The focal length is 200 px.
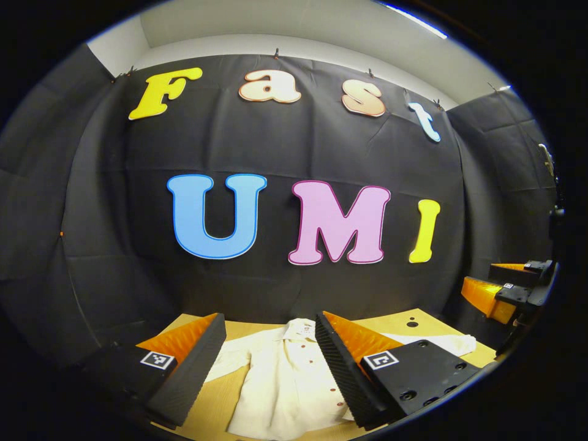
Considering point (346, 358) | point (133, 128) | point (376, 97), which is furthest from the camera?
point (376, 97)

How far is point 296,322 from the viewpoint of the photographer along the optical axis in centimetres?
67.4

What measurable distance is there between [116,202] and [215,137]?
482mm

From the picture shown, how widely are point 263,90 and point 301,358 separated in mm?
1080

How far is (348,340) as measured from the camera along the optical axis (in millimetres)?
96

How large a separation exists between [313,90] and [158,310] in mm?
1250

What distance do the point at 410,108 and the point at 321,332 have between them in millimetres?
1109

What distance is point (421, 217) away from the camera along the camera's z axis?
0.689 m

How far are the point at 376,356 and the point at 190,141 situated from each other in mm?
749

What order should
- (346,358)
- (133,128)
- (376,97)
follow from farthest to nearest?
(376,97) > (133,128) > (346,358)

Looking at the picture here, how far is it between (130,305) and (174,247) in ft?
1.391

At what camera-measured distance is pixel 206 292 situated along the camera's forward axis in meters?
0.650

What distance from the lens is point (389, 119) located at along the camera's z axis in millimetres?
680

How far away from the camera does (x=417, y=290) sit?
71.9 centimetres

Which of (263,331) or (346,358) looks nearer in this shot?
(346,358)

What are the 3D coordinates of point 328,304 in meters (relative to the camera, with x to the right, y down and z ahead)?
(0.143, 0.367, 0.694)

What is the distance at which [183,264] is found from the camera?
2.023 feet

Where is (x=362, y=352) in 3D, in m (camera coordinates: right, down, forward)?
(0.040, 0.080, 0.078)

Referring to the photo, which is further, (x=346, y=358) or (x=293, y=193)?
(x=293, y=193)

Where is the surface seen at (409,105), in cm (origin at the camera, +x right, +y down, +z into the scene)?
(61.0, -65.6, 69.8)

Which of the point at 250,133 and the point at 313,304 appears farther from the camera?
the point at 313,304

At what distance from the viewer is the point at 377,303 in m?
0.703

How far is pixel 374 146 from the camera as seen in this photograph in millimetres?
660
